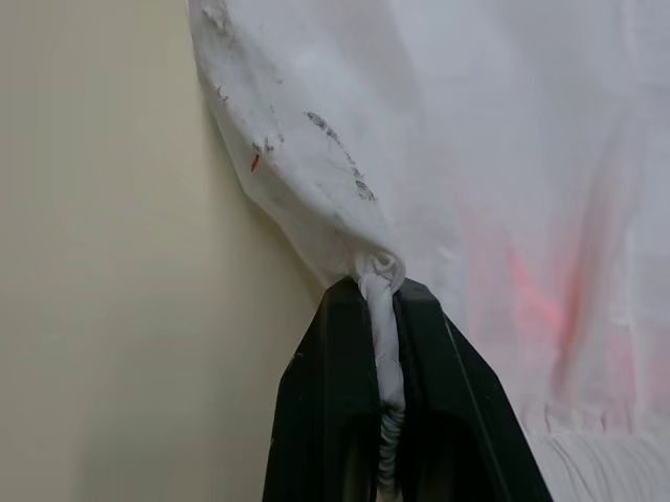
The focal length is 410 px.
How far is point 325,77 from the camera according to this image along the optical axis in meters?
0.108

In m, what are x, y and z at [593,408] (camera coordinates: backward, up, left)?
(-0.114, -0.044, -0.073)

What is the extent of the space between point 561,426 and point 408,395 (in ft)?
0.251

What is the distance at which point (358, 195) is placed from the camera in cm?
8.0

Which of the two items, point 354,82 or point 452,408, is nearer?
point 452,408

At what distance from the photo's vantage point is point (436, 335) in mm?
66

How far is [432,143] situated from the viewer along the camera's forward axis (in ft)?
0.412

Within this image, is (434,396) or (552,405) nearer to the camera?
(434,396)

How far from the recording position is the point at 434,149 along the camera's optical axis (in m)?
0.125

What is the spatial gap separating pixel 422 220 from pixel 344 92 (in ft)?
0.136

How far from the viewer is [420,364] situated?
6.1 cm

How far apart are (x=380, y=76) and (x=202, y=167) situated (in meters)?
0.059

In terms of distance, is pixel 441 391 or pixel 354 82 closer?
pixel 441 391

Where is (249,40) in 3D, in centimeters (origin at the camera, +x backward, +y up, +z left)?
(-9.0, 4.7, 1.8)

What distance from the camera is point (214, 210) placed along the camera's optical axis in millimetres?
119

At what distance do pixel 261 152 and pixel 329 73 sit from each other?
0.043 m

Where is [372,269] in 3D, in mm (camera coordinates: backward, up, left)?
(-77, -3, -8)

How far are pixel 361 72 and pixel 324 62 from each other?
14mm

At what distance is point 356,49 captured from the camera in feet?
0.388

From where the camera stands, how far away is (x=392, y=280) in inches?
2.97

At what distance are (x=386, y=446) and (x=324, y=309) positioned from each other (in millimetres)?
24
